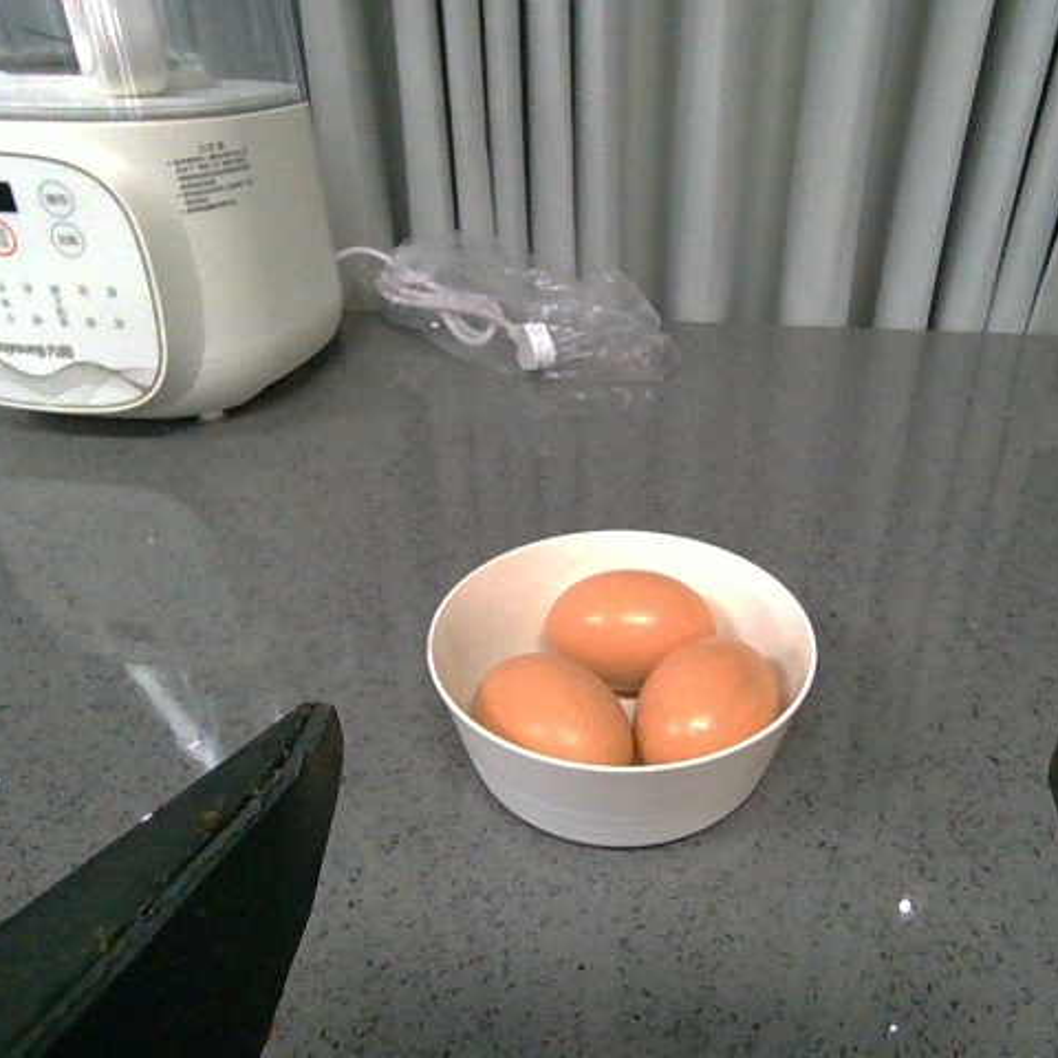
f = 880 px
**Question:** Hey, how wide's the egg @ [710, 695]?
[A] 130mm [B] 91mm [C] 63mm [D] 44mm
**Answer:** D

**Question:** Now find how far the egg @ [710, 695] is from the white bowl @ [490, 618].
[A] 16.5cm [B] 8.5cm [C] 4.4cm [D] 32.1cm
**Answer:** B

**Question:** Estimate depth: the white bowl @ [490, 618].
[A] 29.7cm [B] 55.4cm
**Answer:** A

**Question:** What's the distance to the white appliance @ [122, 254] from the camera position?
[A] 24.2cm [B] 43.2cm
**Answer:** B

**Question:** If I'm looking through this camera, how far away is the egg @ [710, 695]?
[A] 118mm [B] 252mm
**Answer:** B

